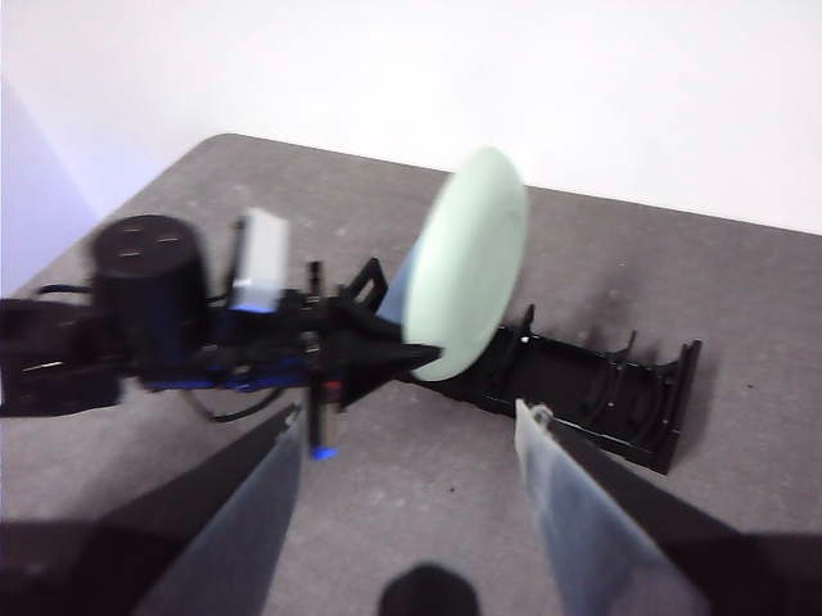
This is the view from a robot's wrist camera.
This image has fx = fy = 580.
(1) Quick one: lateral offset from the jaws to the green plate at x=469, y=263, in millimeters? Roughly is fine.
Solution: right: 37 millimeters
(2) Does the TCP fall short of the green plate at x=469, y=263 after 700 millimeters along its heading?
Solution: no
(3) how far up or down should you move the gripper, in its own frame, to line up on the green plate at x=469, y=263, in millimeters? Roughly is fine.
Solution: down: 57 millimeters
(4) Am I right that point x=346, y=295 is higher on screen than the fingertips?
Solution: yes
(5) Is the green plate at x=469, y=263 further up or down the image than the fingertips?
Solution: up
